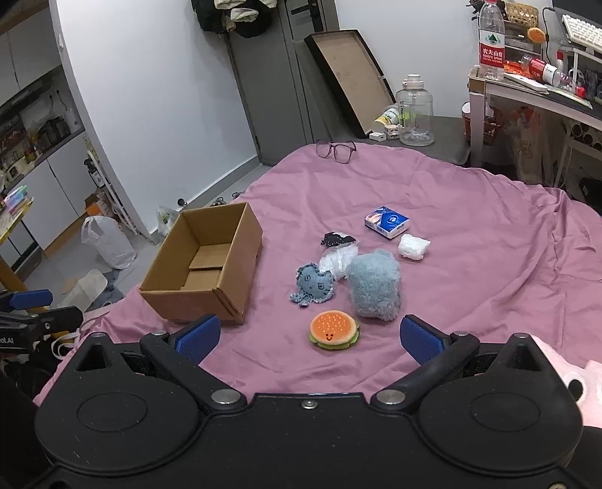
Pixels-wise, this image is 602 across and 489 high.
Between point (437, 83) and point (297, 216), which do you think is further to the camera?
point (437, 83)

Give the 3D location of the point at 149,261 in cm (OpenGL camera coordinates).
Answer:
(-87.0, -7.1, -135.0)

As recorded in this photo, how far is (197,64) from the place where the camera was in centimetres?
126.4

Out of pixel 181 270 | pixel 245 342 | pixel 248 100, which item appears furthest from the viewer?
pixel 248 100

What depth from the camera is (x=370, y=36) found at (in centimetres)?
92.0

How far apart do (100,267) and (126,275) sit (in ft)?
1.061

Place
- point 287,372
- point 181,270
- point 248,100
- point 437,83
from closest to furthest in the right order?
point 287,372 → point 181,270 → point 437,83 → point 248,100

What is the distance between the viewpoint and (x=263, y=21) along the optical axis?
41.40 inches

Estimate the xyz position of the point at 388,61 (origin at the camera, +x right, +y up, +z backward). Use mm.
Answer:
(336, 793, -966)

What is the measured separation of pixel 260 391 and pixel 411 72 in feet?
3.951

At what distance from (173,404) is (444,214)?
1.802ft

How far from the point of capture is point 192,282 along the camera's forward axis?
511 mm

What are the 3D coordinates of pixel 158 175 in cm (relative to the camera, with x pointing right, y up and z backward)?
(-83.0, 40.4, -135.6)

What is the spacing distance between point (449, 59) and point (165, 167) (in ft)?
4.864

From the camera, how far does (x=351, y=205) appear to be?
22.94 inches

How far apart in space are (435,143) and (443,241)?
504 mm

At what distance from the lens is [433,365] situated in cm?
6.8

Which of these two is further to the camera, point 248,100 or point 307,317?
point 248,100

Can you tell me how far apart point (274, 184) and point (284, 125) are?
1046mm

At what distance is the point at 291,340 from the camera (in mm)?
383

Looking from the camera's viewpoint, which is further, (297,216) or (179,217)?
(297,216)

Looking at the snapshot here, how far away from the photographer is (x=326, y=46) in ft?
2.645

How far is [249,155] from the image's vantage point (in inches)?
72.30
